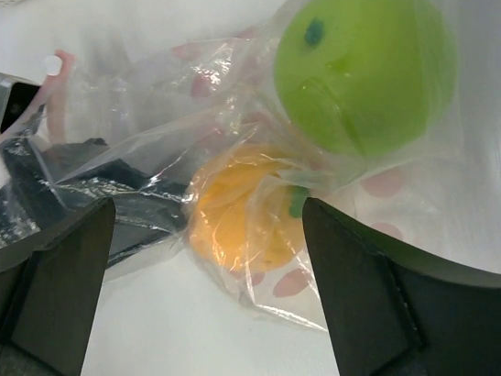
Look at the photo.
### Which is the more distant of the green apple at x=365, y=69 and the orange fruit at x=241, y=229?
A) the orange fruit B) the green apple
A

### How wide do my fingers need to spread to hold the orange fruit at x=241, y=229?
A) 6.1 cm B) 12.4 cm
A

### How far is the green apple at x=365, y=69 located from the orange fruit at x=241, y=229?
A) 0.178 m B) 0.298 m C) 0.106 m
C

